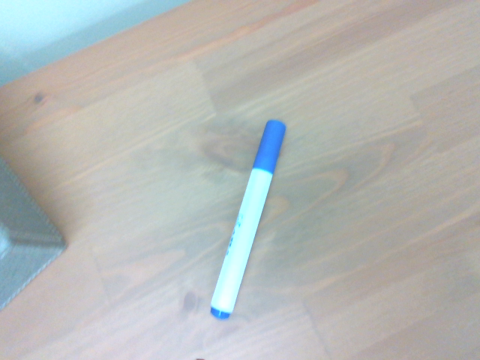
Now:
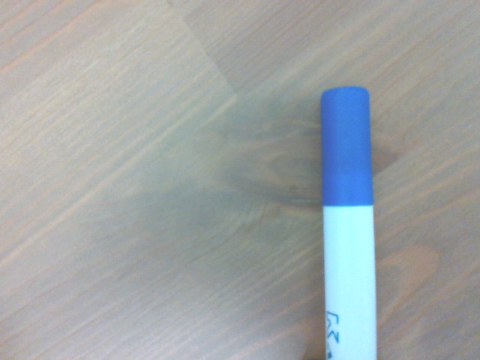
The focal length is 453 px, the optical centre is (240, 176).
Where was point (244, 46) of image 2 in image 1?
[225, 92]
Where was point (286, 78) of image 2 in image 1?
[240, 110]
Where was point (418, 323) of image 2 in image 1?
[273, 233]
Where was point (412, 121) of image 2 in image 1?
[292, 141]
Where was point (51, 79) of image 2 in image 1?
[136, 90]
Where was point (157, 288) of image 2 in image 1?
[160, 192]
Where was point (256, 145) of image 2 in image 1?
[219, 138]
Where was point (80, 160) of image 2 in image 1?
[140, 128]
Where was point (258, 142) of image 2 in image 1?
[221, 137]
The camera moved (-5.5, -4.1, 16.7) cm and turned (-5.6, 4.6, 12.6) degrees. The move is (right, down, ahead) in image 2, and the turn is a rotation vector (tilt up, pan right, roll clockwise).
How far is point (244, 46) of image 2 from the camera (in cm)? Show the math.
Match in image 1: (225, 92)
Lens distortion: small
Without the rotation = (225, 92) rotated by (5.6, -4.6, -12.6) degrees = (164, 54)
Disparity in x = 164 - 244 = -80 px
Pixels from centre = 164 - 240 = -76 px
Depth = (focal length * move right - pixels from centre * move ahead) / disparity = (453 * (-5.5) - (-76) * 16.7) / (-80) = (-2491.5 - (-1269.2)) / (-80) = -1222.3 / (-80) = 15.3 cm
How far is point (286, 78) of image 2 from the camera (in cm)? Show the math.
Match in image 1: (240, 110)
Lens distortion: small
Without the rotation = (240, 110) rotated by (5.6, -4.6, -12.6) degrees = (184, 70)
Disparity in x = 184 - 286 = -102 px
Pixels from centre = 184 - 240 = -56 px
Depth = (focal length * move right - pixels from centre * move ahead) / disparity = (453 * (-5.5) - (-56) * 16.7) / (-102) = (-2491.5 - (-935.2)) / (-102) = -1556.3 / (-102) = 15.3 cm
